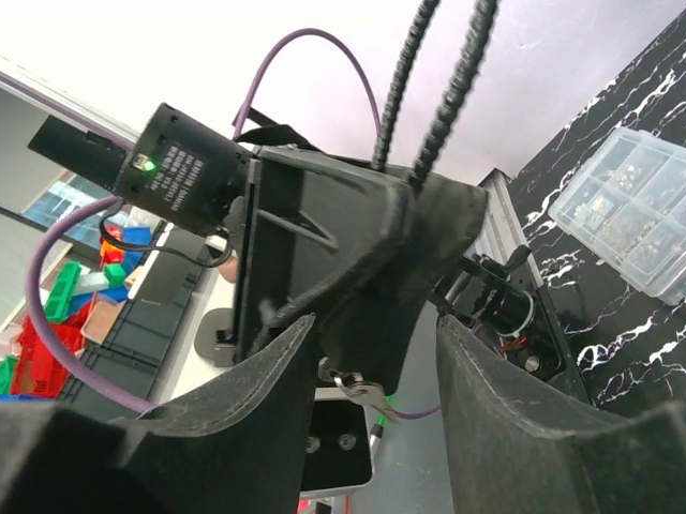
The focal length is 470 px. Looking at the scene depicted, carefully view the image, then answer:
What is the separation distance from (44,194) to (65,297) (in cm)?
88.8

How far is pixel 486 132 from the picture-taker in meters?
0.760

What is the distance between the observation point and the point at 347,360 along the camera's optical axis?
0.191m

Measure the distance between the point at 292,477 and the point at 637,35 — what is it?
767 millimetres

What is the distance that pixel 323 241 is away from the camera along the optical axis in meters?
0.156

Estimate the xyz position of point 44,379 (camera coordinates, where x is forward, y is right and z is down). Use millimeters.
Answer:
(2133, -1304, 539)

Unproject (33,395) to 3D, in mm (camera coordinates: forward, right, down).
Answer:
(2092, -1323, 597)

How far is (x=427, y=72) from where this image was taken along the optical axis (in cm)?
70.7

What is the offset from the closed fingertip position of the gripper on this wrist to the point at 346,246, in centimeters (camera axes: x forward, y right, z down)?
(-1.1, -0.4, -2.2)

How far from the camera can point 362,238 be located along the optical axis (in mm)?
128

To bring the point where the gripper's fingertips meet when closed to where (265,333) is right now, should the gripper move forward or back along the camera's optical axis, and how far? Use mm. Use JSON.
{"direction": "forward", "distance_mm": 33}

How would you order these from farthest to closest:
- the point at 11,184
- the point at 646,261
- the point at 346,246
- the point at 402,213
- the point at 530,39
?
the point at 11,184 > the point at 530,39 > the point at 646,261 > the point at 346,246 > the point at 402,213

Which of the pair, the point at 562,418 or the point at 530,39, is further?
the point at 530,39

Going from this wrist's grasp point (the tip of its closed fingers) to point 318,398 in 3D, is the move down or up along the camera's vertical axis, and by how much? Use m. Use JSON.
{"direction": "down", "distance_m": 0.049}

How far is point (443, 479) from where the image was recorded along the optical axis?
0.578m

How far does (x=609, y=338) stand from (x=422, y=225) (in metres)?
0.423

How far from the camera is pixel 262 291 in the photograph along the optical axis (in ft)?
0.605

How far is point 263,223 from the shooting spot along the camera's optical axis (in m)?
0.179

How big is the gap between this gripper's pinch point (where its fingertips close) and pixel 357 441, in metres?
0.101

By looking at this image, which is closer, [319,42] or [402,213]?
[402,213]

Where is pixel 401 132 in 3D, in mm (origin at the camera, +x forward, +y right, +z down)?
(775, 99, -209)

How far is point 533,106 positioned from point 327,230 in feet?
2.269

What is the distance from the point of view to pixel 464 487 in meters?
0.099

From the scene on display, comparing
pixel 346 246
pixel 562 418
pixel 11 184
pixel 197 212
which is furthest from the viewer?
pixel 11 184

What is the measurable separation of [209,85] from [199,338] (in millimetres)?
2118

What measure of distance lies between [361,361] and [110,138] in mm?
708

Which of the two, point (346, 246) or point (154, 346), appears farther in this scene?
point (154, 346)
